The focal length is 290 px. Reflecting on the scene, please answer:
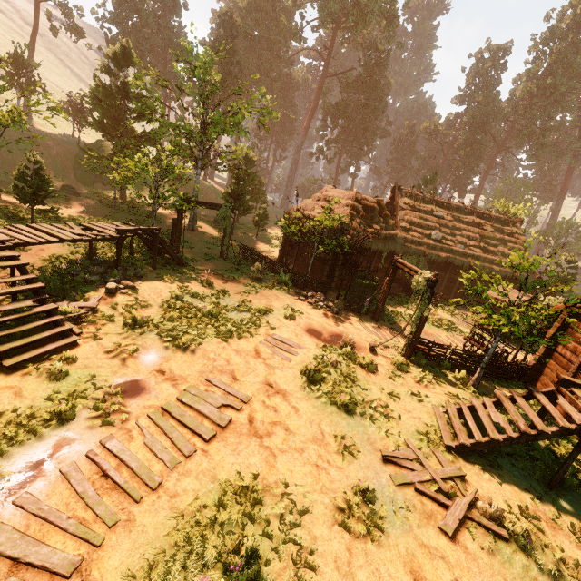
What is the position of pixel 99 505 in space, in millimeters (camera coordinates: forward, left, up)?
(4684, 3081, -3461)

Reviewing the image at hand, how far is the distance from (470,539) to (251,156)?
37256mm

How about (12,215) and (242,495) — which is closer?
(242,495)

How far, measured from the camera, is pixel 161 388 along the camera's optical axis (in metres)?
7.43

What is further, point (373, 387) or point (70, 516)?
point (373, 387)

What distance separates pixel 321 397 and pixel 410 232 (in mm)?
18333

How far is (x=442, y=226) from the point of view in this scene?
79.4 feet

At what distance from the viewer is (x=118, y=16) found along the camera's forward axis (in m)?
39.4

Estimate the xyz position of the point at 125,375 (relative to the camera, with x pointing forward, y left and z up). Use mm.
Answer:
(7578, 4298, -2214)

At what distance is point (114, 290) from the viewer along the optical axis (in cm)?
1056

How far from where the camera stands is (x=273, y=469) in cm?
607

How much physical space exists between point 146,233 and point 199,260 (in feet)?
14.0

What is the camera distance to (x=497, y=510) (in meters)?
6.21

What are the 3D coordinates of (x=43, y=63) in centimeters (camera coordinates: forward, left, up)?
(7444, 6339, 5827)

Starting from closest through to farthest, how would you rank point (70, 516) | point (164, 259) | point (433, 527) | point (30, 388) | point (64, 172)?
point (70, 516)
point (433, 527)
point (30, 388)
point (164, 259)
point (64, 172)

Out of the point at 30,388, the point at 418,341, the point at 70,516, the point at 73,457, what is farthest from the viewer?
the point at 418,341

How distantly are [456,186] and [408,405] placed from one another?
186 ft

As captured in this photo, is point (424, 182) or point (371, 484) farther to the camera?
point (424, 182)

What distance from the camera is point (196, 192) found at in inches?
984

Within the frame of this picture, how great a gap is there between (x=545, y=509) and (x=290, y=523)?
238 inches

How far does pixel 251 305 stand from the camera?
533 inches

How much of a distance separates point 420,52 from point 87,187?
8947 cm

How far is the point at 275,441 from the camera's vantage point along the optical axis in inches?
266
